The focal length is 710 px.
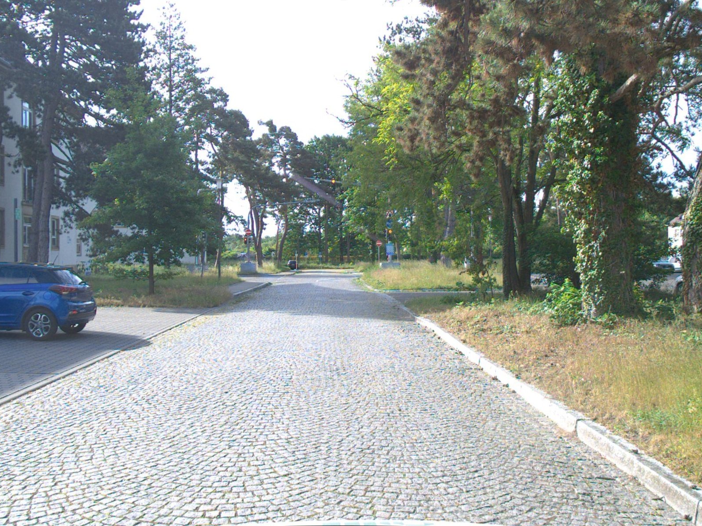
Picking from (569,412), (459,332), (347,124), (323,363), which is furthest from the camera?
(347,124)

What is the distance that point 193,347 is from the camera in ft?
42.2

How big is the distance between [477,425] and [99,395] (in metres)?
4.54

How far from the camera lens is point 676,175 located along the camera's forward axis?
18178 mm

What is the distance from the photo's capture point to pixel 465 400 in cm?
788

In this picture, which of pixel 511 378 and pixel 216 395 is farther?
pixel 511 378

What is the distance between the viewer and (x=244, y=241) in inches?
2869

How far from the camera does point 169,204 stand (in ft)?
86.9

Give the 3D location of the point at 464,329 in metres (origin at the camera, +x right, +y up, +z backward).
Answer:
(2.21, -1.25, -13.87)

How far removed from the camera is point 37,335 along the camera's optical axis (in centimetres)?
1398

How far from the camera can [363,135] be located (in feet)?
76.9

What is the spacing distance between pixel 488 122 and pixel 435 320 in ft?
14.7

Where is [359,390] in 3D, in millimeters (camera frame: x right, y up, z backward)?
(101, -1455, -8512)

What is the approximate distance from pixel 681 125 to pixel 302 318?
10913 millimetres

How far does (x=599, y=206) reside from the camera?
38.0ft

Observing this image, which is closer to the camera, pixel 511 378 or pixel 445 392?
pixel 445 392

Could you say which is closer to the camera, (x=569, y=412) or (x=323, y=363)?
(x=569, y=412)

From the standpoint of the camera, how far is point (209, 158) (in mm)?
68614

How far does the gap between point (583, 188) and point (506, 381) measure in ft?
12.7

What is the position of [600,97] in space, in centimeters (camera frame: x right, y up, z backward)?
(400, 254, -1142)

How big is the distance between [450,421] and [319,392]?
189 cm

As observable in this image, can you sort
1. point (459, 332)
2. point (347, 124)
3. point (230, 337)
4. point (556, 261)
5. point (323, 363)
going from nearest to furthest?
1. point (323, 363)
2. point (459, 332)
3. point (230, 337)
4. point (556, 261)
5. point (347, 124)

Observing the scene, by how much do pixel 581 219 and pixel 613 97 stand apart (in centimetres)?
195
